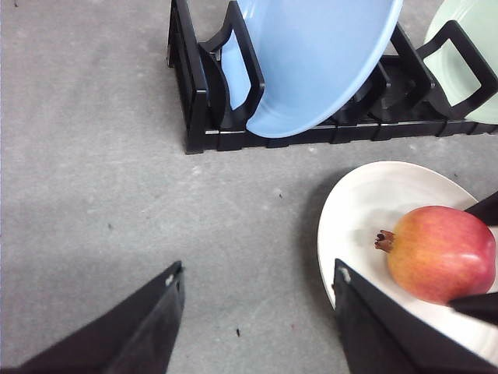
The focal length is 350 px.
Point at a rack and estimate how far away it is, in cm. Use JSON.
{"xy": [202, 117], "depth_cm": 28.8}
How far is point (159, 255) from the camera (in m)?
0.273
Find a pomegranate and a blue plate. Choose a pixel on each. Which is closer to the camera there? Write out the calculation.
Pomegranate: at (443, 253), depth: about 25.4 cm
Blue plate: at (311, 62), depth: about 30.8 cm
Comparison: 25.4 < 30.8
Answer: pomegranate
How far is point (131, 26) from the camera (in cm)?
38.5
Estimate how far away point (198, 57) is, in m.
0.277
